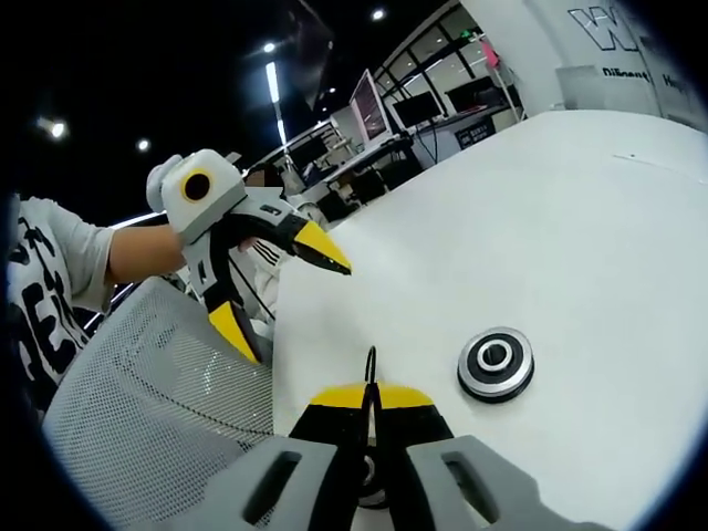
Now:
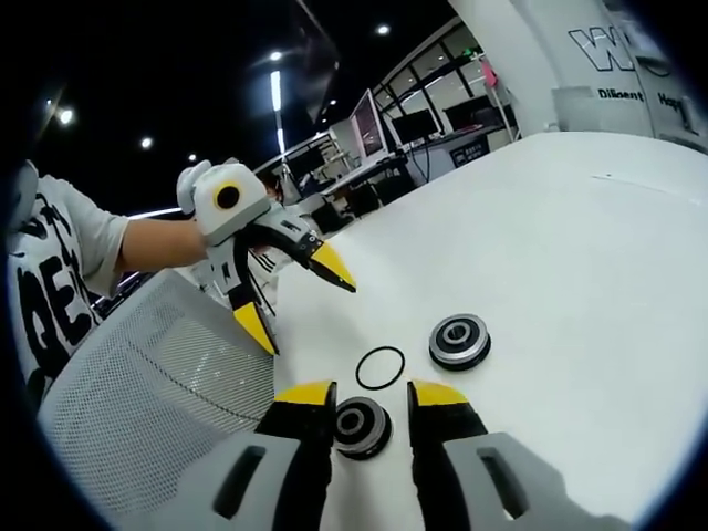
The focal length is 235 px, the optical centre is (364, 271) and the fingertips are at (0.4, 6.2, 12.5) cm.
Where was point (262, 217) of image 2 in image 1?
[240, 205]
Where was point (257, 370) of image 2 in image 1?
[255, 382]
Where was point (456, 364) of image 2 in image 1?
[493, 397]
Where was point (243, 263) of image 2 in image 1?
[223, 260]
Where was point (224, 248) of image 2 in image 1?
[200, 245]
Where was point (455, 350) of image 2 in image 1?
[493, 379]
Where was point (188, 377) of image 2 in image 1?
[184, 394]
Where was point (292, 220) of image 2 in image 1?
[274, 204]
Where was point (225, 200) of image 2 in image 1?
[194, 191]
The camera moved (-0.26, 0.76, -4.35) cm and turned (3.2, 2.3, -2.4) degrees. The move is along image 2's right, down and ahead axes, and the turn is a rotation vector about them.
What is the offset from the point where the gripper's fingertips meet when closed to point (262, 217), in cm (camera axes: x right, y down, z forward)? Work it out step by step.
Match in image 1: (240, 205)
Lens distortion: too large to triangulate
Depth ≈ 22.2 cm
Right of the camera ≈ -10.5 cm
Down from the camera ≈ -5.6 cm
Offset = (right, down, depth) - fingertips = (-10.5, -5.6, 22.2) - (0.4, 6.2, 12.5) = (-10.9, -11.8, 9.7) cm
Would closing now pinch that exact spot? no
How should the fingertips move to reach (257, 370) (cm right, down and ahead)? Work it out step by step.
Match in image 1: (255, 382)
Lens distortion: too large to triangulate
Depth ≈ 23.9 cm
Right of the camera ≈ -12.7 cm
Down from the camera ≈ 11.6 cm
Offset = (right, down, depth) - fingertips = (-12.7, 11.6, 23.9) - (0.4, 6.2, 12.5) = (-13.1, 5.4, 11.4) cm
Would closing now pinch that exact spot? no
